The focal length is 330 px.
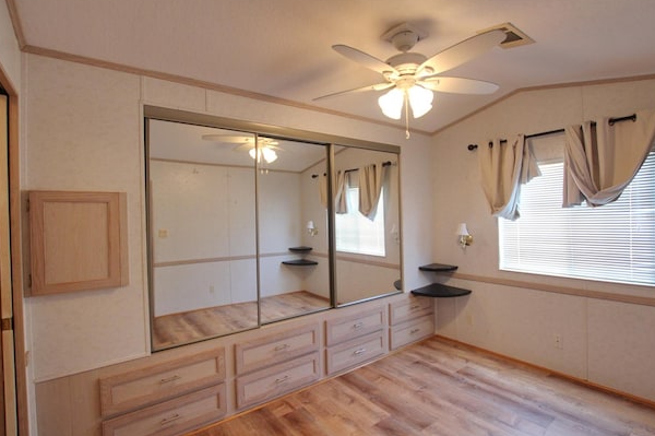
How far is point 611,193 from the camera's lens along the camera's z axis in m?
2.59

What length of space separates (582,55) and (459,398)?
2822mm

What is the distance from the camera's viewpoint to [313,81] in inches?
102

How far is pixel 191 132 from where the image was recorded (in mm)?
2537

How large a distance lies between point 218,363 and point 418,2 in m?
2.69

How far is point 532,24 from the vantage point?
1.93 metres

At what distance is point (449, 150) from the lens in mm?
3946

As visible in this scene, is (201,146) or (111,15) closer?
(111,15)

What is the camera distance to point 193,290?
282cm

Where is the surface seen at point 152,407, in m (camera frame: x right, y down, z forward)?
(-1.17, 1.26, 2.22)

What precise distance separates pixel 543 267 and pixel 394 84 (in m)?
2.53

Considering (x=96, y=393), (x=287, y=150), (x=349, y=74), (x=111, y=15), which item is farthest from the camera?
(x=287, y=150)

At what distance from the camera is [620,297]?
268 cm

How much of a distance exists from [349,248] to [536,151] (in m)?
2.09

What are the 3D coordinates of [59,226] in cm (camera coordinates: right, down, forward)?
(-154, 5, 193)

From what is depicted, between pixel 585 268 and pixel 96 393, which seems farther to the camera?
pixel 585 268

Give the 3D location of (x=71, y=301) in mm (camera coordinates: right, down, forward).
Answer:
(-1521, 494, 1988)

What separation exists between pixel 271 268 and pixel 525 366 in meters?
2.72

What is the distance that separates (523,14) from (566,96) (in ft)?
5.00

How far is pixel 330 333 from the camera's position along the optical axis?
10.2 feet

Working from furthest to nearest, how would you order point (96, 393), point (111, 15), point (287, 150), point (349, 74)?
1. point (287, 150)
2. point (349, 74)
3. point (96, 393)
4. point (111, 15)

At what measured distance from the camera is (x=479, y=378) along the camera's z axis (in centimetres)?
303

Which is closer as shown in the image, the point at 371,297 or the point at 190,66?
the point at 190,66
